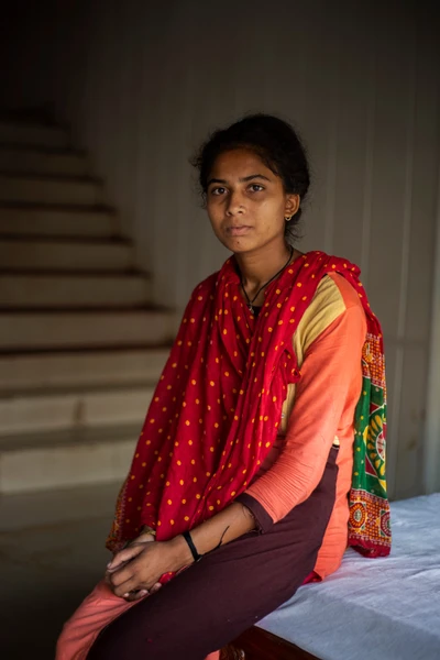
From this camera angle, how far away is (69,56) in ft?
21.4

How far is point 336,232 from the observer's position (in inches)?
156

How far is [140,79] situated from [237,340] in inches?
159

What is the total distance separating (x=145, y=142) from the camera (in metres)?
5.23

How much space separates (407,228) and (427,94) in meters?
0.65

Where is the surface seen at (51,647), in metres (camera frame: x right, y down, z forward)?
(-0.50, 0.94, 2.38)

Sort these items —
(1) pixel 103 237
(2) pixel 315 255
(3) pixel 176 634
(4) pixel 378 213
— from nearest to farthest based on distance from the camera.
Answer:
(3) pixel 176 634 < (2) pixel 315 255 < (4) pixel 378 213 < (1) pixel 103 237

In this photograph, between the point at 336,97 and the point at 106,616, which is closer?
the point at 106,616

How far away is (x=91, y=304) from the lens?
5129 millimetres

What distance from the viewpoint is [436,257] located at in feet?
12.6

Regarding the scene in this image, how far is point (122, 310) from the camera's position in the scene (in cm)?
505

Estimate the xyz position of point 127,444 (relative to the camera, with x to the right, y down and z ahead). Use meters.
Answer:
(-0.48, 0.59, 4.12)

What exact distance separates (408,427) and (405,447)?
4.1 inches

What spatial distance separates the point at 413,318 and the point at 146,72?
257 centimetres

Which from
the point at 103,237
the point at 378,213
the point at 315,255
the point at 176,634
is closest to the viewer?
the point at 176,634

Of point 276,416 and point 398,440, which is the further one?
point 398,440

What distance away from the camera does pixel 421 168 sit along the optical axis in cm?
386

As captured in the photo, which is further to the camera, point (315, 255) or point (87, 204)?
point (87, 204)

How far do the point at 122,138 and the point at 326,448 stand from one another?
14.3 feet

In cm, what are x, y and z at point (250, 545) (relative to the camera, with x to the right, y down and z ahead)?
(6, 39, 147)

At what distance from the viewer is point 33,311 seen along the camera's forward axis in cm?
476

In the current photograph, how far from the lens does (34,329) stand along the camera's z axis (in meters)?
4.71

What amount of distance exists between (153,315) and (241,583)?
366 centimetres
